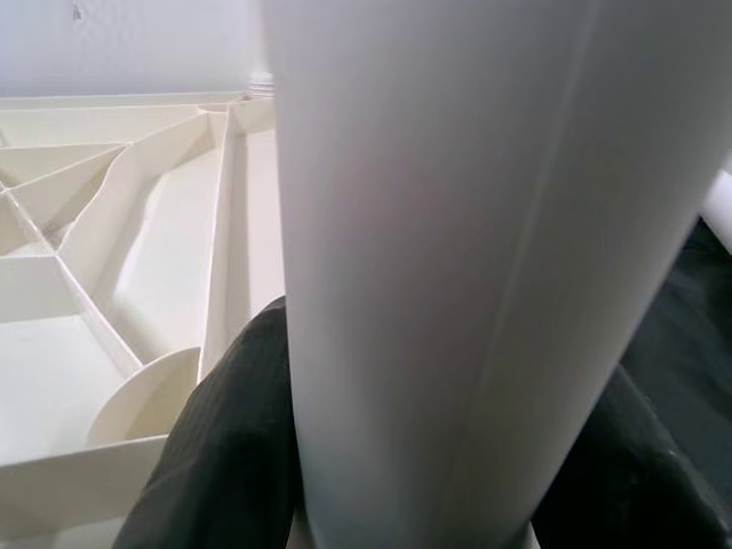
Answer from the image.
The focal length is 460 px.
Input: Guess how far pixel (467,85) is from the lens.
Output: 0.041 m
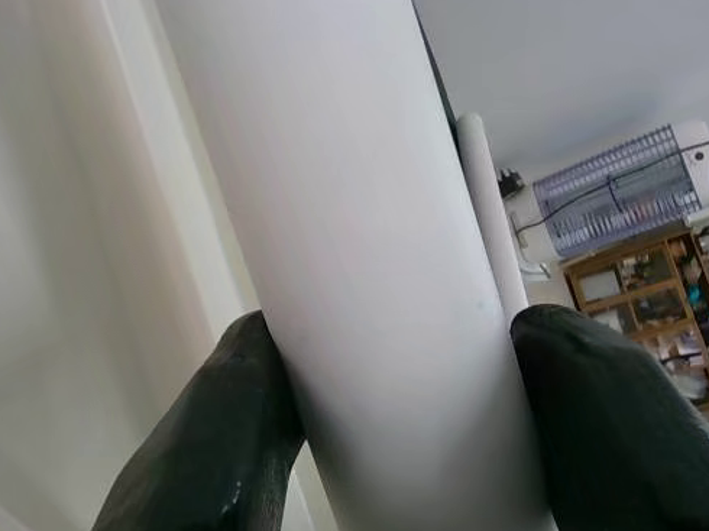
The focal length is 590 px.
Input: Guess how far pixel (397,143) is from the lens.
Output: 0.075 m
